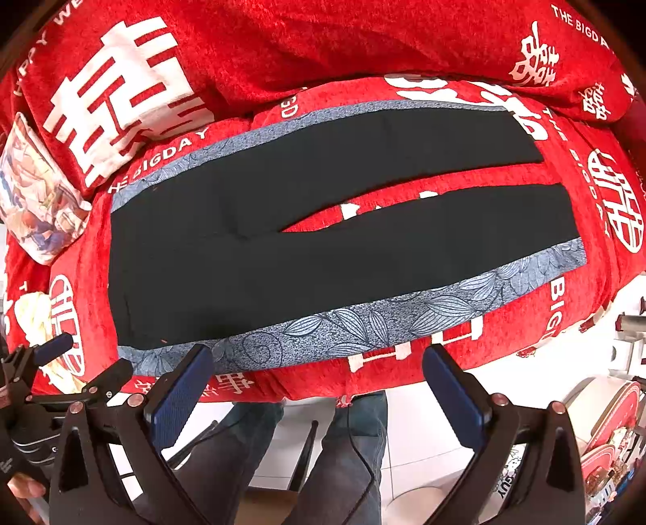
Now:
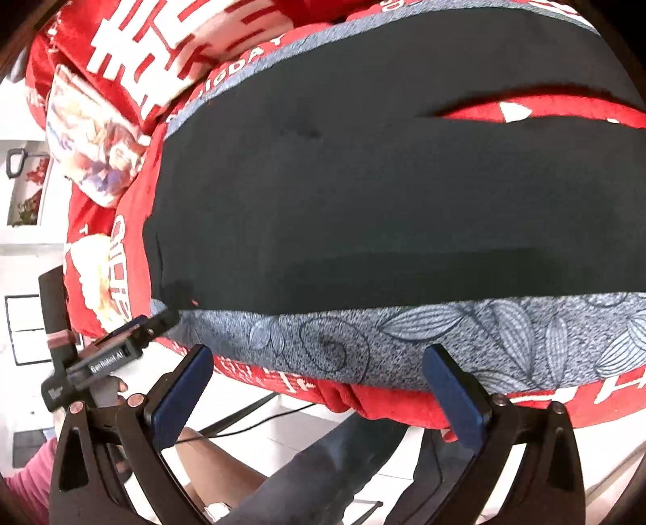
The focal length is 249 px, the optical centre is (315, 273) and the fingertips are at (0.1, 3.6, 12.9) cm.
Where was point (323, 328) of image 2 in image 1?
[255, 338]
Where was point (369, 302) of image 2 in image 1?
[275, 320]
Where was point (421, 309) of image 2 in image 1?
[301, 319]
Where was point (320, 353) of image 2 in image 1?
[255, 354]
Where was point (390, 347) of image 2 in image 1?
[291, 341]
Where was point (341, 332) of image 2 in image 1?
[265, 338]
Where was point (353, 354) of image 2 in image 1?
[273, 349]
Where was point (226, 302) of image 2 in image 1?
[189, 336]
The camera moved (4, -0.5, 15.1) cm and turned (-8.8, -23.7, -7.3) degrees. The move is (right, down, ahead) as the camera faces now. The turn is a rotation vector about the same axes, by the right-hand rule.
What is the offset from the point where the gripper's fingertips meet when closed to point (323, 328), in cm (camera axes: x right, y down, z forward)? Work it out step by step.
In image 1: (255, 338)
Lens distortion: too large to triangulate
Depth ≈ 16.3 cm
Right of the camera = (x − centre x) × depth / focal length = (323 − 315) × 16.3 / 249 = 0.5 cm
Down from the camera = (y − centre y) × depth / focal length = (328 − 273) × 16.3 / 249 = 3.6 cm
Offset = (right, down, depth) − fingertips = (0.5, 3.6, 16.3) − (0.1, 3.6, 12.9) = (0.4, 0.0, 3.4) cm
Would closing now pinch that exact spot? no
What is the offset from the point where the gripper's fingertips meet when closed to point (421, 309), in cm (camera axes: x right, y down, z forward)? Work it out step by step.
In image 1: (301, 319)
Lens distortion: too large to triangulate
Depth ≈ 12.7 cm
Right of the camera ≈ 5.8 cm
Down from the camera ≈ 2.0 cm
Offset = (right, down, depth) − fingertips = (5.8, 2.0, 12.7) − (0.1, 3.6, 12.9) = (5.7, -1.6, -0.2) cm
Would closing now pinch that exact spot? no
